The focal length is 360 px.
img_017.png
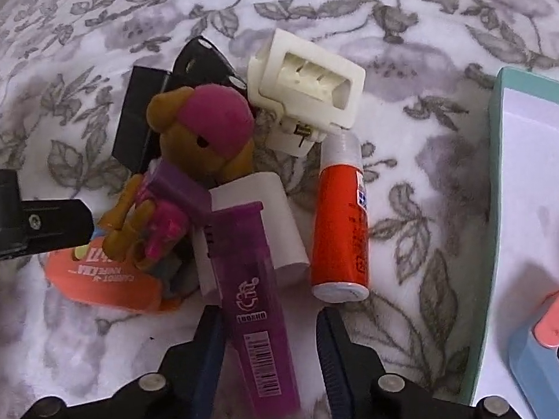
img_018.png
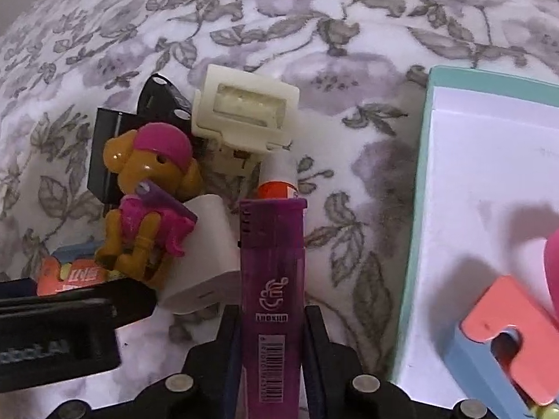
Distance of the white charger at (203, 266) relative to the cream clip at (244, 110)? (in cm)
~8.1 cm.

